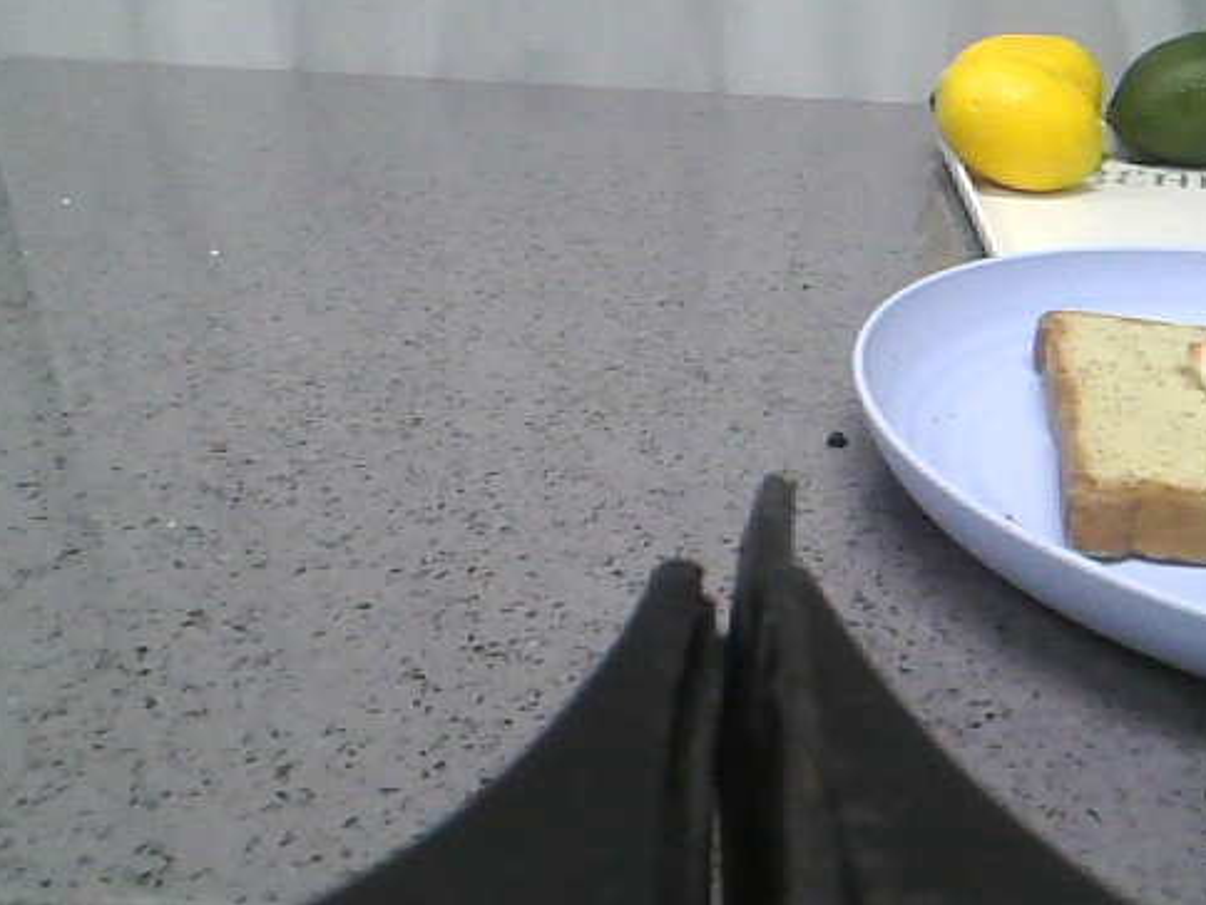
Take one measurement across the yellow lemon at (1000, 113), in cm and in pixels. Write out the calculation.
Actual size ≈ 7.2 cm
Opposite edges: (936, 113), (1097, 113)
Size in pixels = 1097 − 936 = 161 px
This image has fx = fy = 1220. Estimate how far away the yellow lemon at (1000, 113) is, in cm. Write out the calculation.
Depth = focal length × actual size / size in pixels = 1220 × 7.2 / 161 = 54.6 cm
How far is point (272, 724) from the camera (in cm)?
22.6
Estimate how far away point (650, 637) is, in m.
0.10
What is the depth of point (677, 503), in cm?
30.5
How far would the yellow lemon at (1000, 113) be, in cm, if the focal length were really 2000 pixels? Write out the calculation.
Depth = focal length × actual size / size in pixels = 2000 × 7.2 / 161 = 89.4 cm
